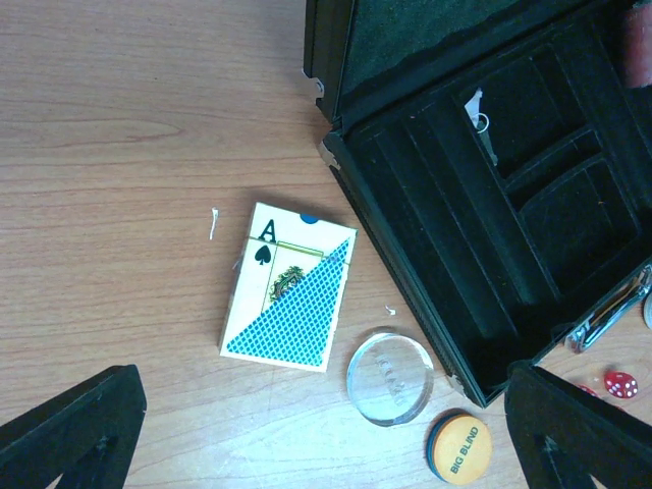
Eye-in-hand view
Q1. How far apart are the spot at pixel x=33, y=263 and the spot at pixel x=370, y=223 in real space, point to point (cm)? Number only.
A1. 19.4

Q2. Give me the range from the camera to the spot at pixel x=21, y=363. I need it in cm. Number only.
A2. 21.2

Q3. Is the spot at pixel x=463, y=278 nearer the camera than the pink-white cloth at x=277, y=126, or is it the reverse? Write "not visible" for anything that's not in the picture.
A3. not visible

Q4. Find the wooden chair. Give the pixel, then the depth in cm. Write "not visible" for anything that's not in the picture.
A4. not visible

